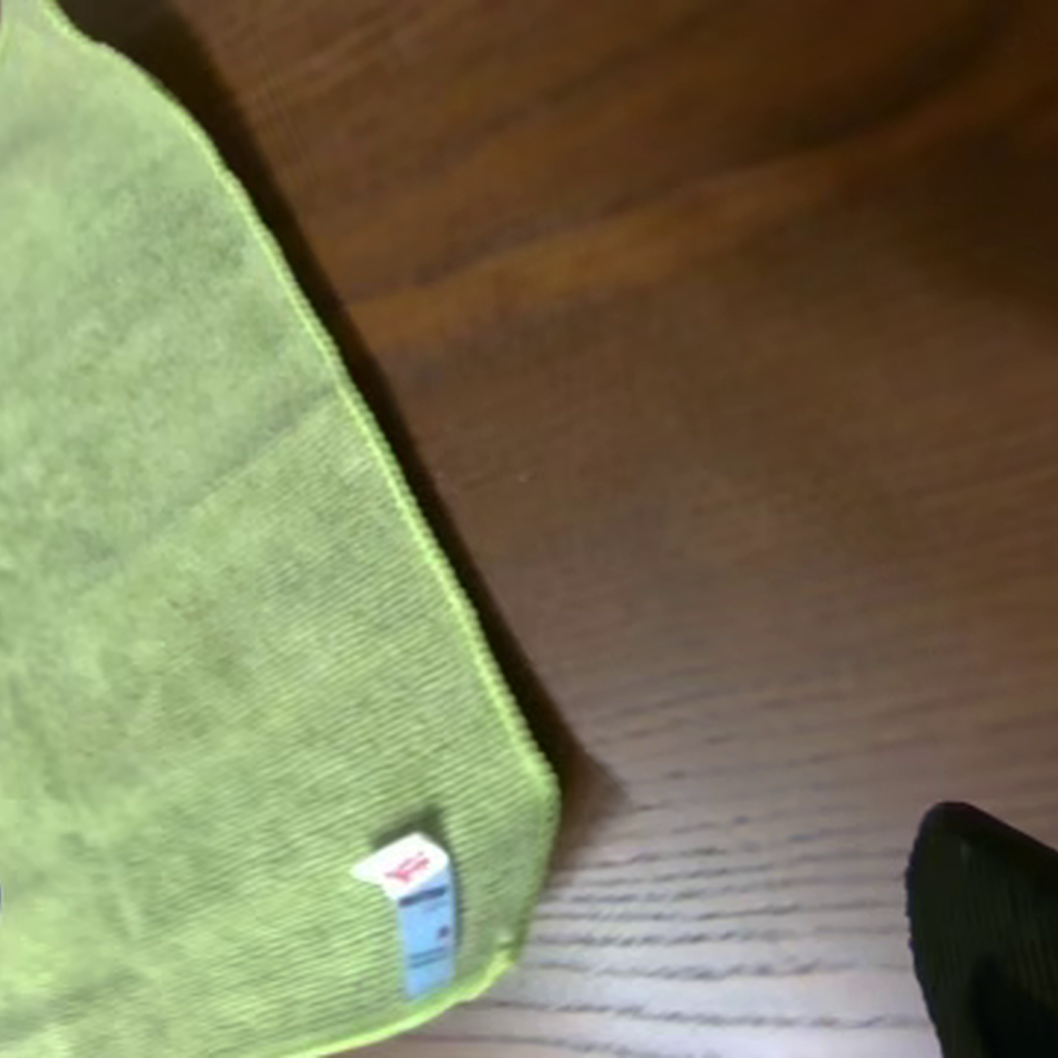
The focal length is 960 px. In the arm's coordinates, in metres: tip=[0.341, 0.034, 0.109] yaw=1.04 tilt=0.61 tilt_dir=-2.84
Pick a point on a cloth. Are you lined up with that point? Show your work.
Cloth: pixel (10, 489)
Spot straight below the gripper: (696, 675)
Gap right in the image ≈ -0.211 m
Gap up in the image ≈ 0.038 m
Image right, in the arm's axes = (cos(yaw), sin(yaw)) = (cos(1.04), sin(1.04)) = (0.506, 0.862)
Image up, in the arm's axes = (-sin(yaw), cos(yaw)) = (-0.862, 0.506)
Move = gap right × image right + gap up × image up = -0.211 × (0.506, 0.862) + 0.038 × (-0.862, 0.506) = (-0.140, -0.163) m
Target = tip + move = (0.341, 0.034) + (-0.140, -0.163) = (0.201, -0.129) m
Distance to move = √((-0.140)² + (-0.163)²) = 0.215 m
Lined up (within 0.02 m)? 0.215 ≥ 0.02, so no
